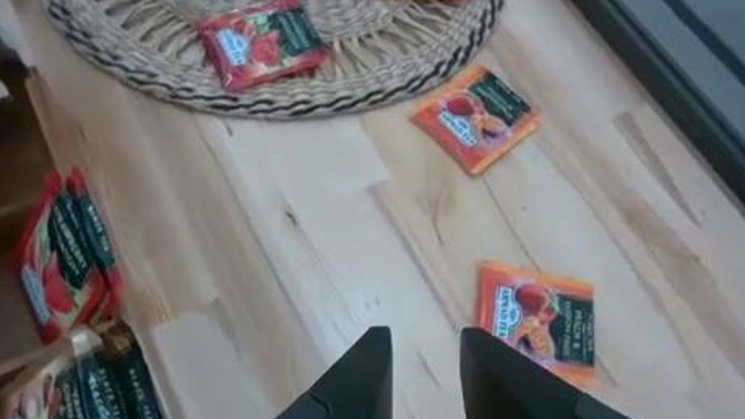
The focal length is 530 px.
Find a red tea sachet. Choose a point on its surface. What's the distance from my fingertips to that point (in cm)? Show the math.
Where the fingertips would meet: pixel (432, 346), depth ~ 10.9 cm
Red tea sachet: pixel (265, 46), depth ~ 35.9 cm
Ahead = object depth - fingertip depth = 35.9 - 10.9 = 25.0 cm
Right of the fingertips ~ -8.9 cm
Down from the fingertips ~ -16.1 cm
Total distance = sqrt(ahead**2 + right**2 + down**2) = sqrt(25.0**2 + (-8.9)**2 + (-16.1)**2) = 31.0 cm
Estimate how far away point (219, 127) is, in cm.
34.5
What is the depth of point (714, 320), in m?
0.345
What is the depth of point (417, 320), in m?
0.314
